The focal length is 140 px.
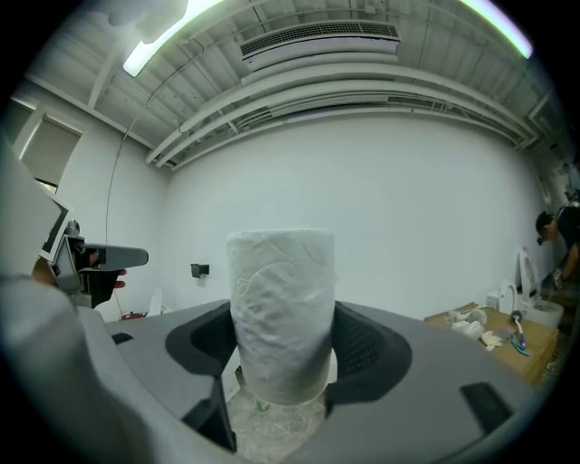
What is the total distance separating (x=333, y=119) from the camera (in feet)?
3.659

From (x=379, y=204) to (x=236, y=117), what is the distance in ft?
5.017

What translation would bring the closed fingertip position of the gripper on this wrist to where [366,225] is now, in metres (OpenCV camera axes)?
(0.555, -0.105, 0.794)

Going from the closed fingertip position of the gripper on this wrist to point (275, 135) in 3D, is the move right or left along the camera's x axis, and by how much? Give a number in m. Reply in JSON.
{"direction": "left", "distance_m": 0.146}

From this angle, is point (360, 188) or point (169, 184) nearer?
point (360, 188)

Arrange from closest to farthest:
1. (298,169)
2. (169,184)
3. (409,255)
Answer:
(409,255)
(298,169)
(169,184)

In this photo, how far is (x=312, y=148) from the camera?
1119 millimetres

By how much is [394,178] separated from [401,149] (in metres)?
0.326

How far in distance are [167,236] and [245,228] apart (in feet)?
4.444

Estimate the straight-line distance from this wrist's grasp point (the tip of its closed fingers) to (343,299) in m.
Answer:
0.951

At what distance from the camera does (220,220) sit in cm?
126.4

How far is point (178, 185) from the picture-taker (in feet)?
5.345

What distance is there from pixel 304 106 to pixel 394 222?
1.375 meters

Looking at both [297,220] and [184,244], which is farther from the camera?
[184,244]

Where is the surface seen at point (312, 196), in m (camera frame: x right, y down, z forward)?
(0.177, -0.285, 1.047)

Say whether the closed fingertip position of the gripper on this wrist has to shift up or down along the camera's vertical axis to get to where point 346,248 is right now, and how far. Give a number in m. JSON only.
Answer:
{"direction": "down", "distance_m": 0.062}

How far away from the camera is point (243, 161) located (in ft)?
4.297

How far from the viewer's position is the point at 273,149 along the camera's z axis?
1227 mm

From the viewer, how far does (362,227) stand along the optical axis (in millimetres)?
906

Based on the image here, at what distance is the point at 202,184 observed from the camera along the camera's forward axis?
1444mm

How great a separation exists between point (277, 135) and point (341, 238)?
120.7 centimetres

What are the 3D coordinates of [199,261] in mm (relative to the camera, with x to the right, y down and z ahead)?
(-940, 304, 1270)

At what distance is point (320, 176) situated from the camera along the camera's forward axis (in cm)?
105.6

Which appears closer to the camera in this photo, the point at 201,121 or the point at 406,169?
the point at 406,169

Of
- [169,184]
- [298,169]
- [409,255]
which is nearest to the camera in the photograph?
[409,255]

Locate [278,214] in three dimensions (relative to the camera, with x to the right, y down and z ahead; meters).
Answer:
(-0.089, -0.147, 1.100)

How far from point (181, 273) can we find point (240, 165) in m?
1.407
